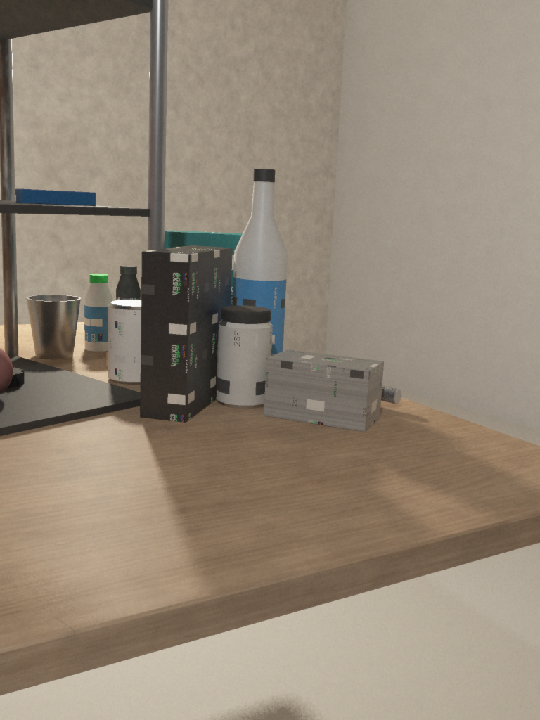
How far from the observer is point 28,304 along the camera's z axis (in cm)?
118.7

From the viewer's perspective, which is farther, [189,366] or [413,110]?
[413,110]

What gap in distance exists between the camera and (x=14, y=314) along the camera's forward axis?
3.805ft

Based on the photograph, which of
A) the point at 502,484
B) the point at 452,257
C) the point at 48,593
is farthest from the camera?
the point at 452,257

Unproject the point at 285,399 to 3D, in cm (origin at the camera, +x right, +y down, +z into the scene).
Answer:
(1.8, 4.8, 91.7)

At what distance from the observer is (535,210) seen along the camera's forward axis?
12.379ft

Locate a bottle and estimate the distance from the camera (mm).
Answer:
(97, 313), 1264 mm

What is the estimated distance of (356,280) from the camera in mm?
4816

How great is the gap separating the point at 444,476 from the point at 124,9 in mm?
632

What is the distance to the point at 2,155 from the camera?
1110 mm

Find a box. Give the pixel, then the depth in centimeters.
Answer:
(323,389), 89.6 centimeters

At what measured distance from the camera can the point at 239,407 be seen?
3.147ft

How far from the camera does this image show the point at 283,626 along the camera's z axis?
77.18 inches

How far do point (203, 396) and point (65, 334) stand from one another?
355 mm

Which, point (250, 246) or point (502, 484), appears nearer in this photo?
point (502, 484)

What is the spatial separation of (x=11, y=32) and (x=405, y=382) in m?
3.758

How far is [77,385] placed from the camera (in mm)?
1004

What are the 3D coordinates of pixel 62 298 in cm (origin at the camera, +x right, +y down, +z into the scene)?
(-33.8, -10.0, 124.5)

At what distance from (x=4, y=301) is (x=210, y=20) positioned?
346.4 cm
